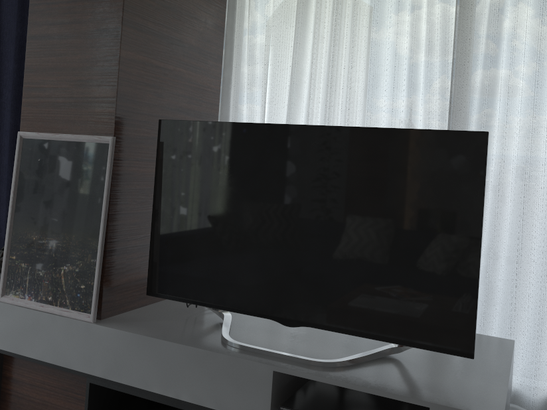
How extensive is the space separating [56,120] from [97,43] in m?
0.36

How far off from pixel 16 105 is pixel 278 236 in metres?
2.57

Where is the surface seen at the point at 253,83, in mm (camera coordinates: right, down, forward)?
(-123, -765, 3637)

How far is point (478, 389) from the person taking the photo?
1.85 metres

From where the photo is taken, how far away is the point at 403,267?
1938 millimetres

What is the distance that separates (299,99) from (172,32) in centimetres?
118

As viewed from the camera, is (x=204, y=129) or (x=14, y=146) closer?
(x=204, y=129)

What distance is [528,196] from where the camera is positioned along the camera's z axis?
2968 mm

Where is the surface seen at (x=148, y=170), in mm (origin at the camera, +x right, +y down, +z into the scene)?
(-524, -143, 2438)

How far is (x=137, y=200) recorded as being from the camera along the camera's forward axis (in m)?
2.39

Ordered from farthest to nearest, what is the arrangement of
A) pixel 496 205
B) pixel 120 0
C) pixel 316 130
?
pixel 496 205 → pixel 120 0 → pixel 316 130

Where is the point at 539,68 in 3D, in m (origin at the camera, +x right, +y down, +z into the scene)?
(1.33, -0.68, 2.91)

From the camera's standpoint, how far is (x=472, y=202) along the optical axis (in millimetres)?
1842

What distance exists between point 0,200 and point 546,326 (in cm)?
324

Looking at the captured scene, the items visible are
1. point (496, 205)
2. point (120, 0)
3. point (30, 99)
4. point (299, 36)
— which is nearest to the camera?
point (120, 0)

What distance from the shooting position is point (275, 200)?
6.94 ft

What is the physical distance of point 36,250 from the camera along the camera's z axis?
235cm

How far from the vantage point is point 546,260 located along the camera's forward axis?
9.74 ft

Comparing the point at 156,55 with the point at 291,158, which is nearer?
the point at 291,158

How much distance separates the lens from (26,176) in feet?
7.82

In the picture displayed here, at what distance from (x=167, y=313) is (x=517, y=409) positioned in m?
1.87

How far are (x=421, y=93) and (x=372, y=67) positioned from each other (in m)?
0.31

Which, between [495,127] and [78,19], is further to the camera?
[495,127]
